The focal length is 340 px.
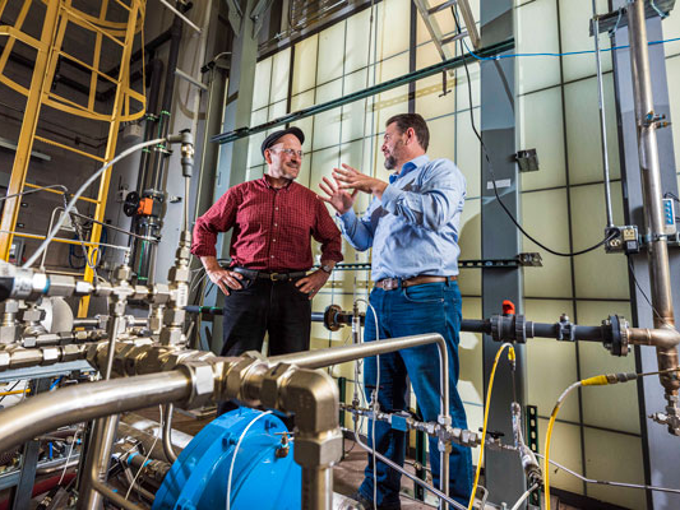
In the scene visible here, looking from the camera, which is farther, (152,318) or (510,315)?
(510,315)

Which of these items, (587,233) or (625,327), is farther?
(587,233)

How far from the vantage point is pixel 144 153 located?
3.69 meters

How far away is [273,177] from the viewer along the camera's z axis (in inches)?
64.7

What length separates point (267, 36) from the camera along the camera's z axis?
3.04 m

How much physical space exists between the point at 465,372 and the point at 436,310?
0.76 m

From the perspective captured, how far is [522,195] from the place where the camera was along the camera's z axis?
174 centimetres

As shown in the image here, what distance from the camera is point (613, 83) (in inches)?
61.4

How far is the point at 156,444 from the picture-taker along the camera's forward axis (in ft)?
3.51

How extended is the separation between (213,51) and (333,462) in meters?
3.87

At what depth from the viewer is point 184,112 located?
3382 mm

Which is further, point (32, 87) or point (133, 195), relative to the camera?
point (133, 195)

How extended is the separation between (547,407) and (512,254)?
2.45 ft

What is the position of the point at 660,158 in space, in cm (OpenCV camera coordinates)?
(113, -34, 123)

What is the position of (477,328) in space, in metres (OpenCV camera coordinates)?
(0.50, 0.27, 1.26)

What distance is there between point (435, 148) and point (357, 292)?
3.21 feet

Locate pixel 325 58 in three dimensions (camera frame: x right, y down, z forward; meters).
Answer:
(-0.11, -1.53, 2.67)

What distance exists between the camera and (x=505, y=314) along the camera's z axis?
1229mm

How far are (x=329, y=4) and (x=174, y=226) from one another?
87.7 inches

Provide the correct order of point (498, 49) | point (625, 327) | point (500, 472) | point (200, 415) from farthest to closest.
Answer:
point (200, 415) > point (498, 49) > point (500, 472) > point (625, 327)

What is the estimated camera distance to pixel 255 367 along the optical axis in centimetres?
36

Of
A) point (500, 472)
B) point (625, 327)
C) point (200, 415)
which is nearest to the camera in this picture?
point (625, 327)

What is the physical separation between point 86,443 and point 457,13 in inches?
95.7
